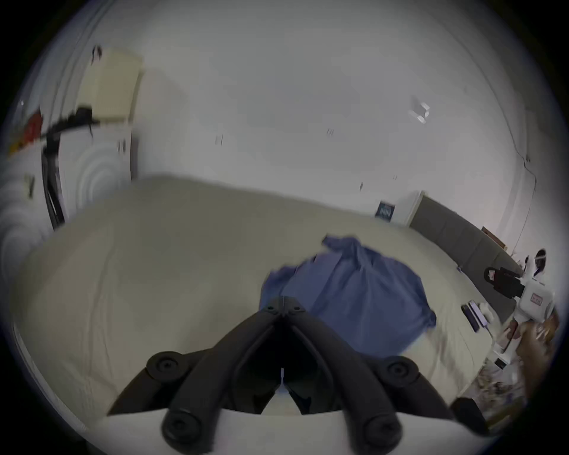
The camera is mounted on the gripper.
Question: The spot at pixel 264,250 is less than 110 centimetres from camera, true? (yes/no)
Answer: yes

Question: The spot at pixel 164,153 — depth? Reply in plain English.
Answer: About 84.2 centimetres from the camera.

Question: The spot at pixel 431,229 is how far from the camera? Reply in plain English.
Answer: Depth: 95.3 centimetres.

